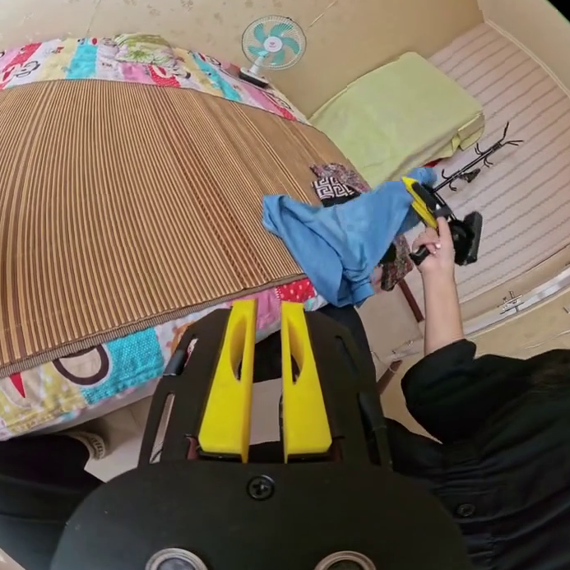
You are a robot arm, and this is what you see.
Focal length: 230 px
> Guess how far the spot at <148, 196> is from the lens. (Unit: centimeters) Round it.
About 35 cm
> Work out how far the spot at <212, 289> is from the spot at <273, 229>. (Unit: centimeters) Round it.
About 21 cm
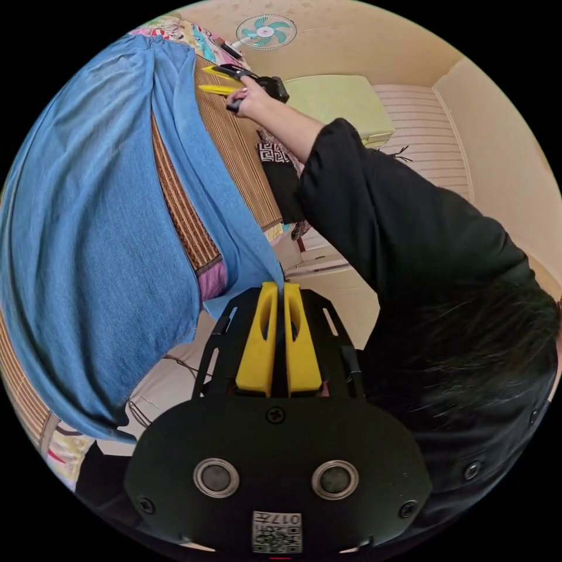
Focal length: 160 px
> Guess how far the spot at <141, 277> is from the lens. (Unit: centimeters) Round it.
About 14 cm
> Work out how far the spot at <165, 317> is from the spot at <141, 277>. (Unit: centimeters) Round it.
About 6 cm
